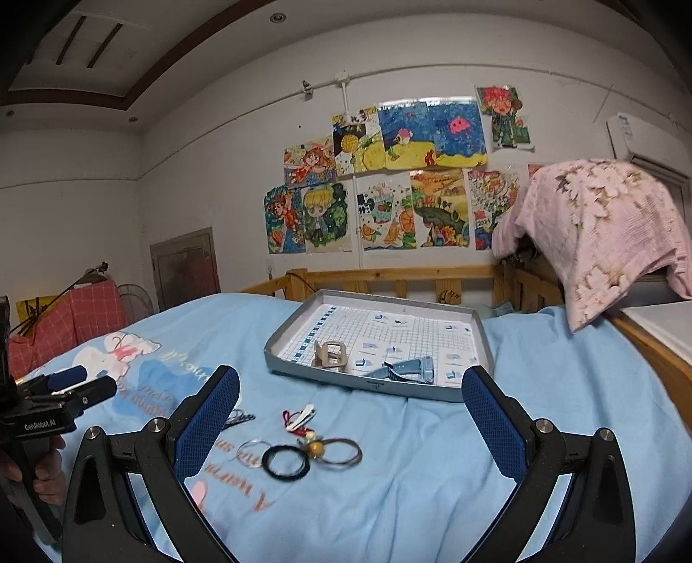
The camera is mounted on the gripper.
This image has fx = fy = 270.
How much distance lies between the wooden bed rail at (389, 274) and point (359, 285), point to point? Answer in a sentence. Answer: The direct distance between the wooden bed rail at (389, 274) and point (359, 285) works out to 155mm.
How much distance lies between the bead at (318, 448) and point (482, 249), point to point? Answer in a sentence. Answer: The direct distance between the bead at (318, 448) and point (482, 249) works out to 1113mm.
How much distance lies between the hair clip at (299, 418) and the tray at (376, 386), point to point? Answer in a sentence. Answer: The direct distance between the hair clip at (299, 418) and the tray at (376, 386) works out to 111mm.
